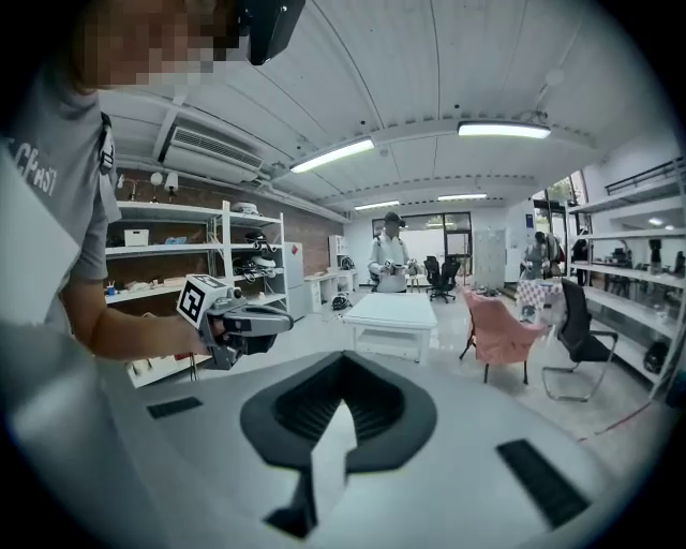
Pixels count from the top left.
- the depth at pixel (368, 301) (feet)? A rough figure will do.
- About 5 ft
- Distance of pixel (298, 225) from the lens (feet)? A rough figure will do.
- About 12 ft
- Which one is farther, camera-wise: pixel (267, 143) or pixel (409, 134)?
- Pixel (267, 143)
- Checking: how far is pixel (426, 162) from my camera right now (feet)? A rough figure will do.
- About 8 ft
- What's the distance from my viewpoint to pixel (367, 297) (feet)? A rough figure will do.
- About 5 ft
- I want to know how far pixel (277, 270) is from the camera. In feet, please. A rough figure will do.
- About 8 ft
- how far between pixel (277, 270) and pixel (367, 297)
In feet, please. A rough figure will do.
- About 5 ft
